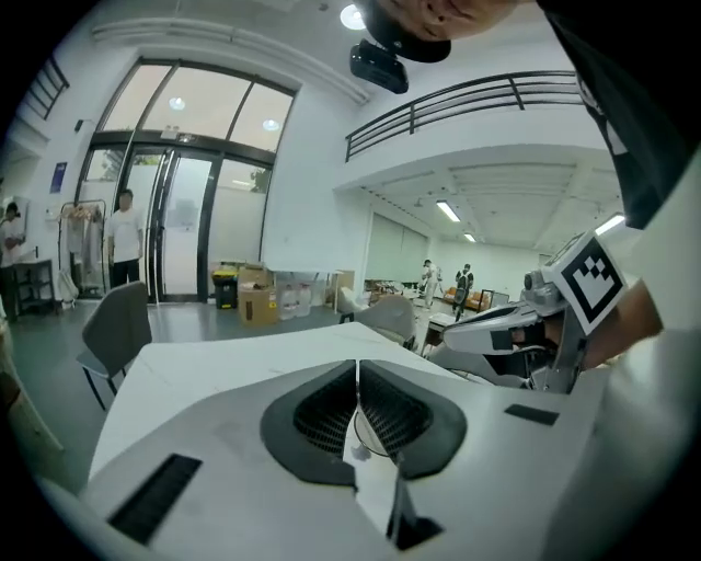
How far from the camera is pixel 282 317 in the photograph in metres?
2.24

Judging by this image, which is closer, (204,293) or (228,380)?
(228,380)

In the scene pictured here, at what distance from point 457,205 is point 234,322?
4651 millimetres

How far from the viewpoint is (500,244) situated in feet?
15.23

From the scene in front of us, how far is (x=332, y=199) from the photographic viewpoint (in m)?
3.06

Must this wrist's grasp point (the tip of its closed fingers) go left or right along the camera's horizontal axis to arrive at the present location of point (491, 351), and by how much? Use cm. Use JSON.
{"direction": "right", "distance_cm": 12.5}

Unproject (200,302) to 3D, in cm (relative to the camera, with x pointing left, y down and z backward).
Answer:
(245.5, 36.5, -209.0)

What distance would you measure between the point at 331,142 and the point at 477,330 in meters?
3.85

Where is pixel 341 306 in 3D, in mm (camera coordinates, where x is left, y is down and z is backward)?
(235, 472, -2965)

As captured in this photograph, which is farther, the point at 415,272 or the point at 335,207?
the point at 415,272

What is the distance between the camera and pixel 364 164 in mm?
2400

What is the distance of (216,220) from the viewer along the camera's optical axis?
81.61 inches

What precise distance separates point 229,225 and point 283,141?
1.68m

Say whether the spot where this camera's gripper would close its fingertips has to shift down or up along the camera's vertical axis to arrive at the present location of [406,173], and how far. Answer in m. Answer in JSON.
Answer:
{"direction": "up", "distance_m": 1.610}

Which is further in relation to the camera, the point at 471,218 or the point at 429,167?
the point at 471,218

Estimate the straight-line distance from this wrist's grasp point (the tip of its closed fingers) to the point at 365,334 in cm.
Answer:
47.2

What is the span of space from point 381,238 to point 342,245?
134.7cm

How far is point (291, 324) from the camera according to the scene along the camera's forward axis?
2.18 metres

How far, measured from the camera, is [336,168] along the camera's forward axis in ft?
9.69

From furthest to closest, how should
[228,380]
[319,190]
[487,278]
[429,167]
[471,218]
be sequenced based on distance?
1. [487,278]
2. [471,218]
3. [319,190]
4. [429,167]
5. [228,380]

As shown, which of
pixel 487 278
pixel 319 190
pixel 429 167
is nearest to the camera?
pixel 429 167

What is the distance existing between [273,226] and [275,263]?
0.62 meters

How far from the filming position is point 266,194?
2487 millimetres

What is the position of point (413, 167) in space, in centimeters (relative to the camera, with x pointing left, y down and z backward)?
(-79.6, -152.5, -191.1)

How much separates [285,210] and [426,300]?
4.75 metres

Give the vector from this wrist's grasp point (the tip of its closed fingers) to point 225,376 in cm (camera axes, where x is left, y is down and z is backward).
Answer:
(26.7, 14.0, -14.6)

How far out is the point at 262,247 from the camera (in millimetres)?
2571
